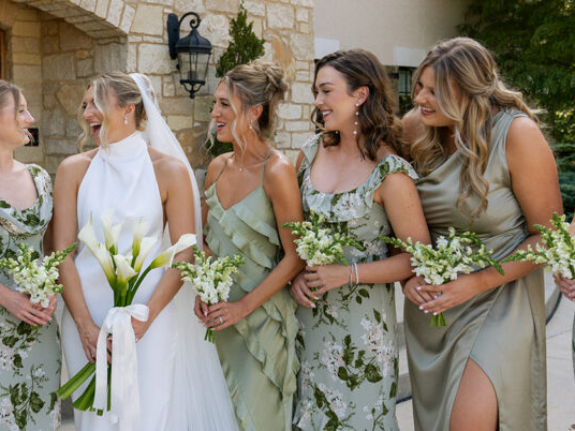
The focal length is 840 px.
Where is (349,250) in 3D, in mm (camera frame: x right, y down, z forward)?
(220, 126, 3117)

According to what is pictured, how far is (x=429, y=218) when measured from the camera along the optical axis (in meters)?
3.13

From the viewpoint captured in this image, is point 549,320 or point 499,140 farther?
point 549,320

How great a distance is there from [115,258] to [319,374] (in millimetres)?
865

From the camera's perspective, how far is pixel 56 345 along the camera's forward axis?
3081 millimetres

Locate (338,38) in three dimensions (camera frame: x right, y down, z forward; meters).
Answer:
(0.71, -2.49, 11.92)

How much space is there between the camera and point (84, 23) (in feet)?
24.9

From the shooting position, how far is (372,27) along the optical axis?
1252 cm

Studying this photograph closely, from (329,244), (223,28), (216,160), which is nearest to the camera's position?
(329,244)

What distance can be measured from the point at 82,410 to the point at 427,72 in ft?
5.70

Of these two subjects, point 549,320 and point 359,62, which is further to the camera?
point 549,320

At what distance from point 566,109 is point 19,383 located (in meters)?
11.8

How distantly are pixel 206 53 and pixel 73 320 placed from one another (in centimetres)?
513

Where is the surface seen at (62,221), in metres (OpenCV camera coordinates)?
(-0.86, 0.02, 3.15)

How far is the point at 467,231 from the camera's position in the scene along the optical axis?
3.04 metres

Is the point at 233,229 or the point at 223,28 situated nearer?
the point at 233,229

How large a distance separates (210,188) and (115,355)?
0.79 metres

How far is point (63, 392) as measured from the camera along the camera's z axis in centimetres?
298

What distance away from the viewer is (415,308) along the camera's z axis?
315cm

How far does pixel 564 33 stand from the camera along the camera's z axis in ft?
43.6

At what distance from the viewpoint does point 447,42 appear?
122 inches

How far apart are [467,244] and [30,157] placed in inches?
253

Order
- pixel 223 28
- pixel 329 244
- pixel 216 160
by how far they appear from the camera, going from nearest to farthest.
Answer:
pixel 329 244
pixel 216 160
pixel 223 28
